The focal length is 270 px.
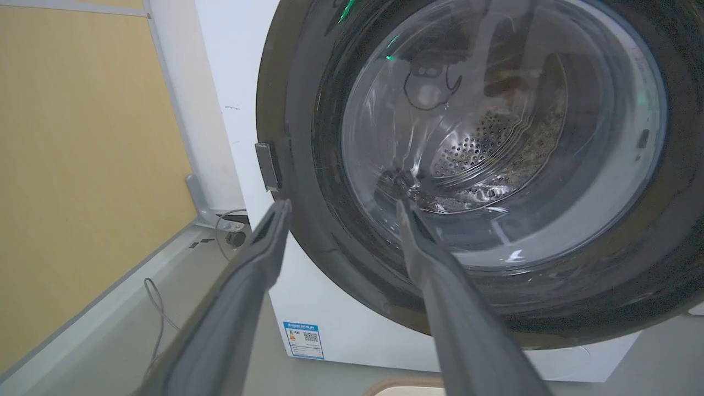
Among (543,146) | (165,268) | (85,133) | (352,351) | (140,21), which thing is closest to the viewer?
(543,146)

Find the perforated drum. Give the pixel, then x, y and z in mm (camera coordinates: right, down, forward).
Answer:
(473, 151), at (163, -51, 350)

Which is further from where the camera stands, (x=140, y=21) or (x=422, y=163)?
(x=140, y=21)

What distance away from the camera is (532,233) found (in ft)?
1.169

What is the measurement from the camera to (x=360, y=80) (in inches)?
11.90

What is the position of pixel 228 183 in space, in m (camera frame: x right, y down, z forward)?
(-0.458, -0.026, 1.022)

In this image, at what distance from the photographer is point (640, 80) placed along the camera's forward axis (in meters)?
0.260

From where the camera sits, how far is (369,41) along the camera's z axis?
27.8 centimetres

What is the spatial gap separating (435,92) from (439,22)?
2.89 inches

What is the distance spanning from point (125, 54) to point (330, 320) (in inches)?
34.80

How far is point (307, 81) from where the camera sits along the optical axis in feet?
0.927

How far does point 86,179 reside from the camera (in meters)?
0.649

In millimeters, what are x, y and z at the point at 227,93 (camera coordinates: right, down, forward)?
(-145, -117, 320)

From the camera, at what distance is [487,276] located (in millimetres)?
365

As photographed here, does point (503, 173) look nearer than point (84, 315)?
Yes

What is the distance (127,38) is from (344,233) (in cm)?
85.9

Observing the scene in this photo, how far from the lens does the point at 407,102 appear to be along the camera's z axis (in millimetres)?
327

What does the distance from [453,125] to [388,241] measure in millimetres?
176
